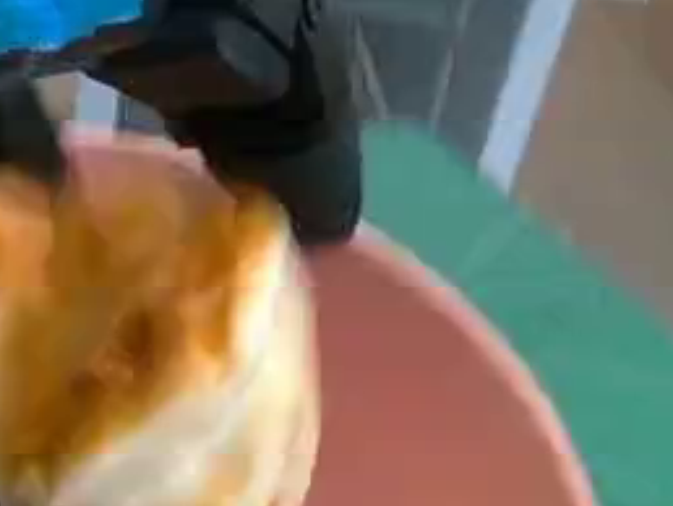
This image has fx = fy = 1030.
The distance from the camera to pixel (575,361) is 36.7 centimetres.
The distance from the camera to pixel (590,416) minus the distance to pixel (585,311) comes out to -5.3 centimetres.
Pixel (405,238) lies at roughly 41.5 centimetres from the camera.
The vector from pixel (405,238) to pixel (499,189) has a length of 7.2 centimetres.
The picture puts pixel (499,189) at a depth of 46.7 centimetres.
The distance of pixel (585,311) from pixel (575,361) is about 3.5 centimetres.
